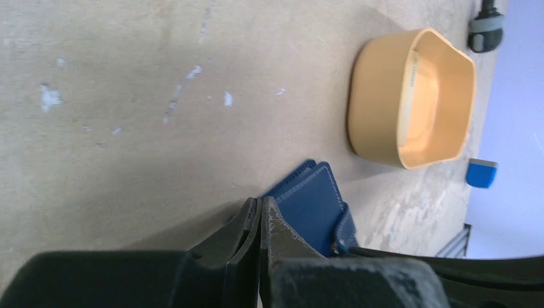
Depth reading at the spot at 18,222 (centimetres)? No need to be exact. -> 9 cm
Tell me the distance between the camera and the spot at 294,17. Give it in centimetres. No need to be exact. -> 16 cm
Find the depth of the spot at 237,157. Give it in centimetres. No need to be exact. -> 15 cm
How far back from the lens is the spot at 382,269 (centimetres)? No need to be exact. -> 3 cm
